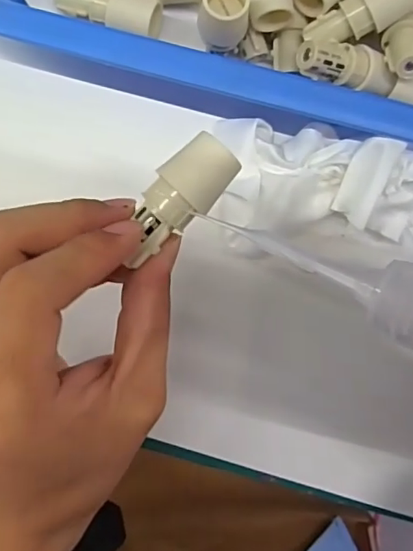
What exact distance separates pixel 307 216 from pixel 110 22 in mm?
137

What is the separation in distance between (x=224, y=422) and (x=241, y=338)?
4.1 cm

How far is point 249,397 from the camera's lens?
26.8cm

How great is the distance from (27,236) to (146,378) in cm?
6.4

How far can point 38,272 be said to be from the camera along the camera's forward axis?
5.88 inches

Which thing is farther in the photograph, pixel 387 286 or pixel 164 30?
pixel 164 30

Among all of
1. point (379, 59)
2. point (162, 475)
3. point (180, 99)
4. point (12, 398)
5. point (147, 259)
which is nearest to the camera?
point (12, 398)

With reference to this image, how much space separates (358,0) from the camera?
221 mm

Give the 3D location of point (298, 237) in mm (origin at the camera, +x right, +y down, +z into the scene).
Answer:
(47, -20, 264)

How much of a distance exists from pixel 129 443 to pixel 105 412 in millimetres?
17

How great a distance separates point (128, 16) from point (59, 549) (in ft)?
0.753

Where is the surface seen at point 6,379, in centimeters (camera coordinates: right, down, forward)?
(-5.6, 2.8, 15.1)

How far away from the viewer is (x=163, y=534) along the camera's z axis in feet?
1.448

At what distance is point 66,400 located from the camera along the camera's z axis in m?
0.166

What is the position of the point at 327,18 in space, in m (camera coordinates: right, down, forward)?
(0.057, -0.120, 0.229)

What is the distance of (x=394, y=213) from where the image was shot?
0.825 ft

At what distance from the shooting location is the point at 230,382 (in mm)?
268

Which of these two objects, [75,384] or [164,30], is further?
[164,30]

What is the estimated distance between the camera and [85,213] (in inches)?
6.68

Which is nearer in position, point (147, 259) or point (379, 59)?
point (147, 259)

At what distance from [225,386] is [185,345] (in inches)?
1.11

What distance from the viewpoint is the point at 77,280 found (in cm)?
15.3

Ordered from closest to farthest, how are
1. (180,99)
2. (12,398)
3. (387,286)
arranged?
(387,286) → (12,398) → (180,99)
